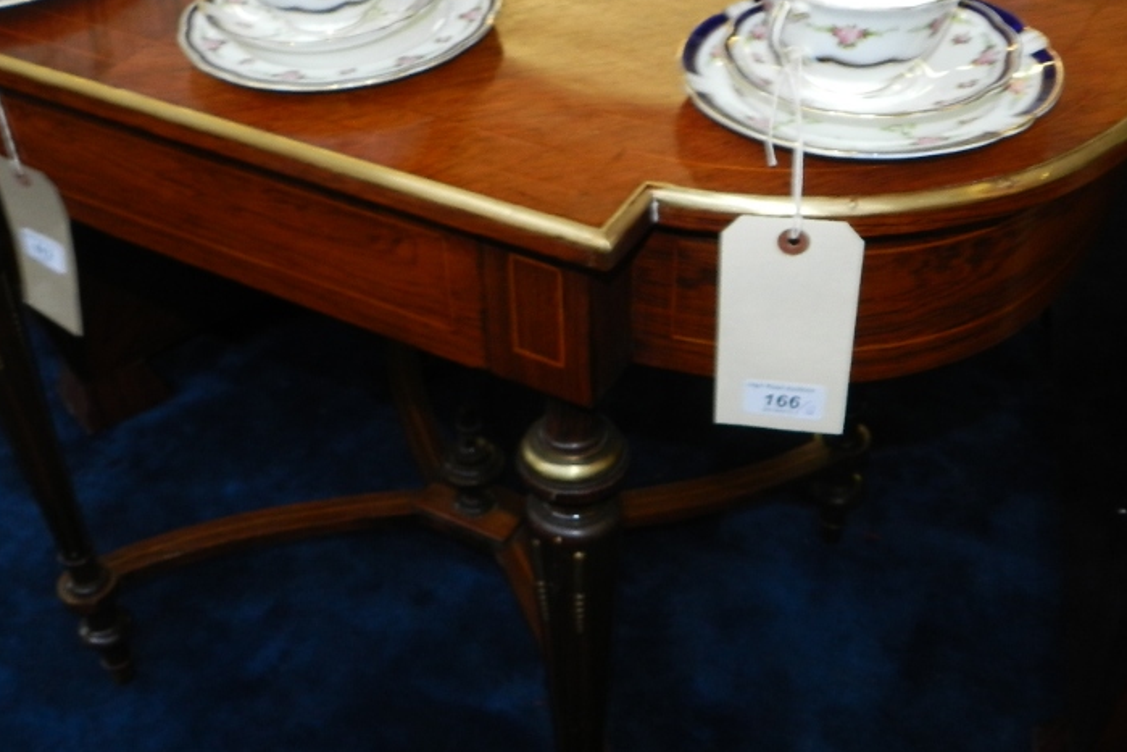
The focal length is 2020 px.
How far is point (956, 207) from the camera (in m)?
0.931
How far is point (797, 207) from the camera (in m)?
0.928
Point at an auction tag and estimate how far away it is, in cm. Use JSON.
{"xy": [785, 323], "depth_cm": 96.6}
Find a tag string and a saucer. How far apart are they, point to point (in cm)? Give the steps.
Tag string: pixel (798, 123), depth: about 94.4 cm
Saucer: pixel (873, 131), depth: about 96.4 cm
Difference in the image plane: about 3.8 cm
Depth difference = 96.4 - 94.4 = 2.0 cm
Straight-line distance = sqrt(difference in the image plane^2 + depth difference^2) = sqrt(3.8^2 + 2.0^2) = 4.3 cm
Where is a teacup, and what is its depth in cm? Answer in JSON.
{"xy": [858, 0], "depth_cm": 104.2}
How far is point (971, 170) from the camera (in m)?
0.947
